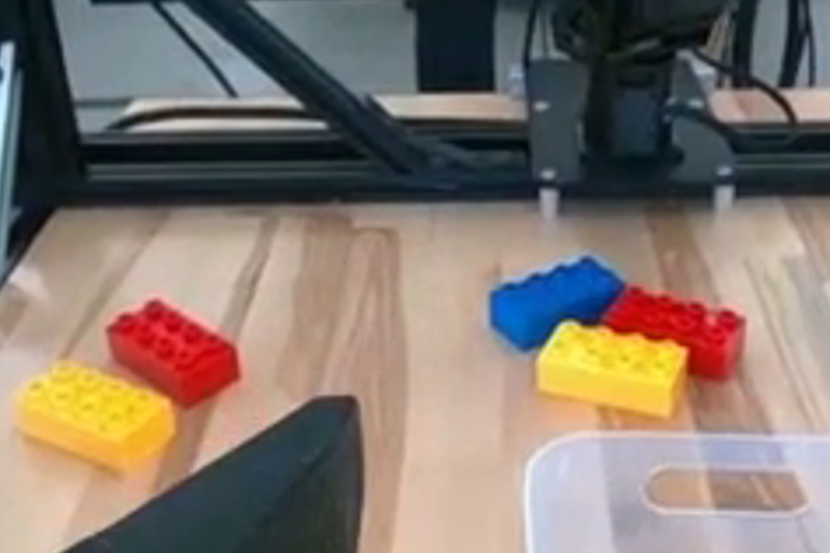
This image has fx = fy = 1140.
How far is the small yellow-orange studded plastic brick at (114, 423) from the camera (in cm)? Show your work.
Physical size ≈ 7.0 cm
Edge pixels: (25, 389), (166, 443)
Size in the image = sqrt((166 - 25)^2 + (443 - 389)^2) = 151 px
Distance from the camera = focal length * physical size / size in the image = 1140 * 7.0 / 151 = 52.8 cm
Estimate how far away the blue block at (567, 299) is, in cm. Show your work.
Physical size ≈ 7.1 cm
Edge pixels: (491, 326), (620, 281)
Size in the image = sqrt((620 - 491)^2 + (326 - 281)^2) = 137 px
Distance from the camera = focal length * physical size / size in the image = 1140 * 7.1 / 137 = 59.1 cm
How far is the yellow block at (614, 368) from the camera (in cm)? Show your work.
Physical size ≈ 6.7 cm
Edge pixels: (540, 353), (680, 383)
Size in the image = sqrt((680 - 540)^2 + (383 - 353)^2) = 143 px
Distance from the camera = focal length * physical size / size in the image = 1140 * 6.7 / 143 = 53.4 cm
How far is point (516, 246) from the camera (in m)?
0.66
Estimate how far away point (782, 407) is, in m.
0.53
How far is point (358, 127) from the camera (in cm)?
69.8
